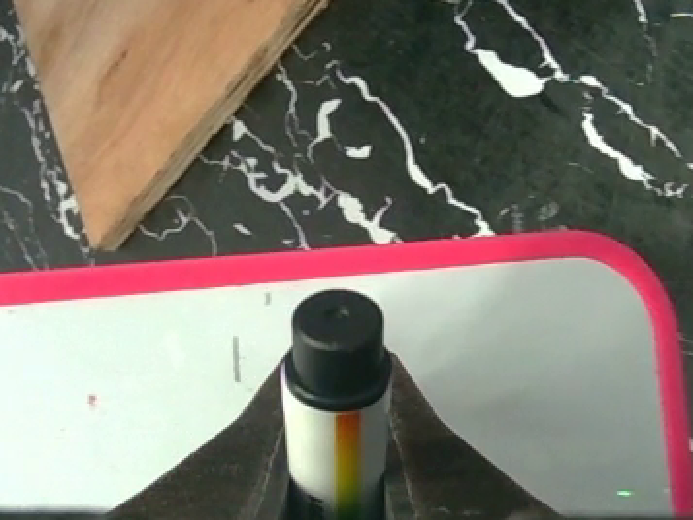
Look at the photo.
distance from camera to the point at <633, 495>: 18 cm
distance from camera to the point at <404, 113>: 27 cm
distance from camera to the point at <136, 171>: 37 cm
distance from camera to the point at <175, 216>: 37 cm
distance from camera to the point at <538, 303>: 18 cm
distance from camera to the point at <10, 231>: 49 cm
